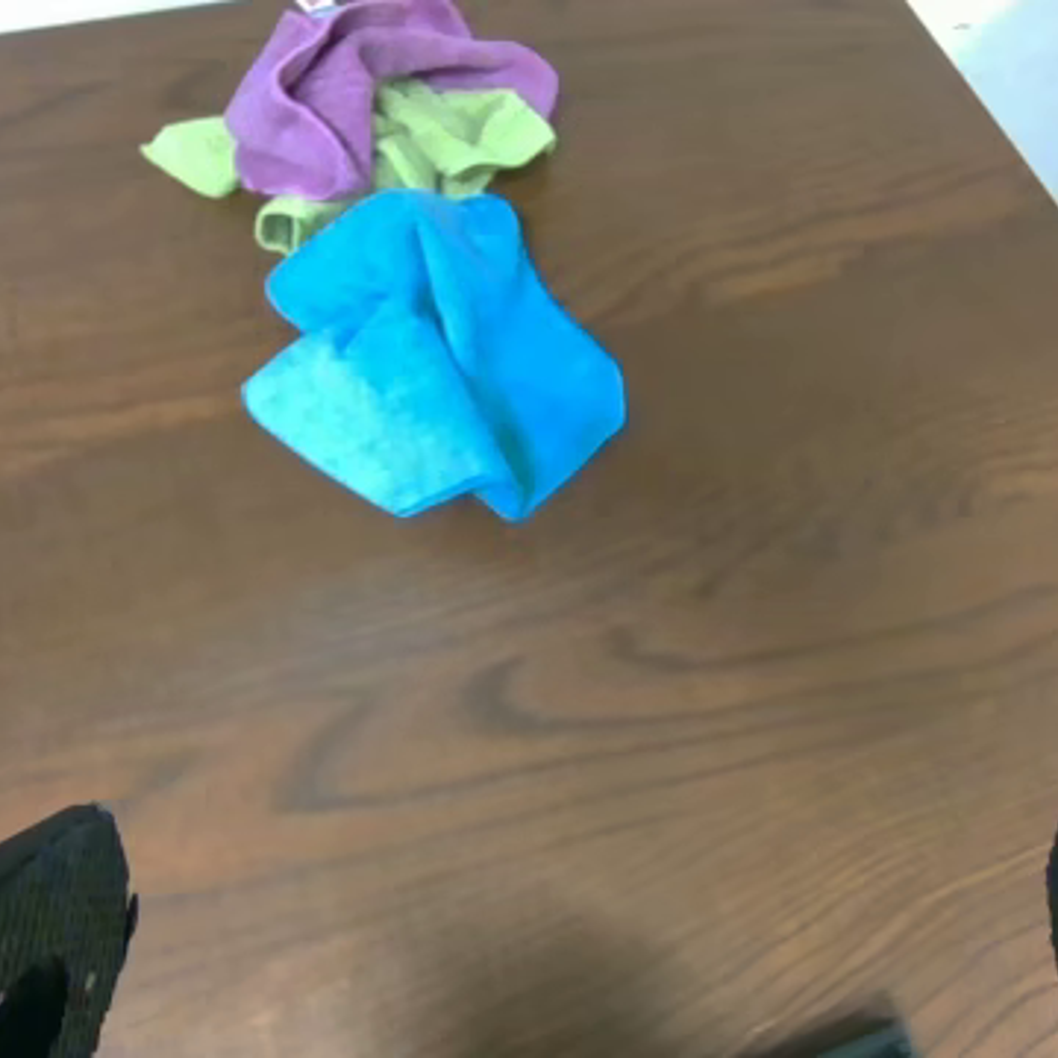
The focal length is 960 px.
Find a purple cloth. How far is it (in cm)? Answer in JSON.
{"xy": [298, 116], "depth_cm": 51.0}
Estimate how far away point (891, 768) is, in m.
0.466
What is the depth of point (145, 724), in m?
0.449
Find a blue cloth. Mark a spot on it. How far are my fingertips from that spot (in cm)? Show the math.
Where the fingertips would meet: pixel (571, 874), depth ≈ 9.5 cm
Blue cloth: pixel (442, 386), depth ≈ 47.9 cm
Forward = object depth − fingertip depth = 47.9 − 9.5 = 38.4 cm
Right of the fingertips ≈ -6.5 cm
Down from the fingertips ≈ -10.4 cm
Distance = √(forward² + right² + down²) = √(38.4² + (-6.5)² + (-10.4)²) = 40.3 cm
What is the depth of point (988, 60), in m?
0.972
